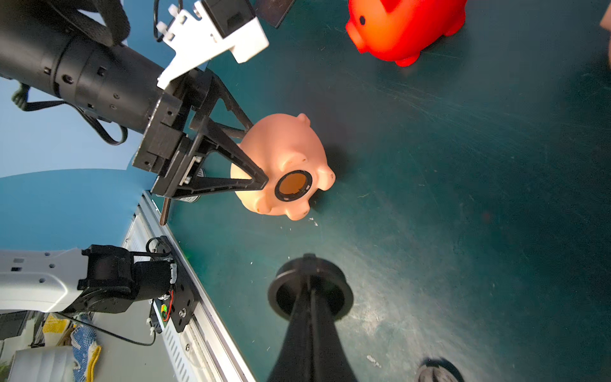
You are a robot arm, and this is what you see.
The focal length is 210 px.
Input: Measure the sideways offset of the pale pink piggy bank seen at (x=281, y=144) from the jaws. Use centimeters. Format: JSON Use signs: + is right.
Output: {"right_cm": -2.5}
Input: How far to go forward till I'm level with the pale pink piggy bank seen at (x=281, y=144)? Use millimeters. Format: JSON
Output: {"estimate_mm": 150}
